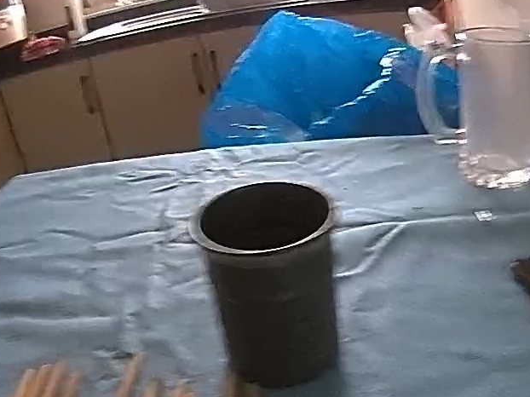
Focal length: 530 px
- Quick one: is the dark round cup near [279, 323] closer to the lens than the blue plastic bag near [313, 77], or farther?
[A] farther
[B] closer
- [B] closer
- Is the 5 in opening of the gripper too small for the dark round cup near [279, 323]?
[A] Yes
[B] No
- [B] No
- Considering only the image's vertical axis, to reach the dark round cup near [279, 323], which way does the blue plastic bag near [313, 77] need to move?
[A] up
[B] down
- [B] down
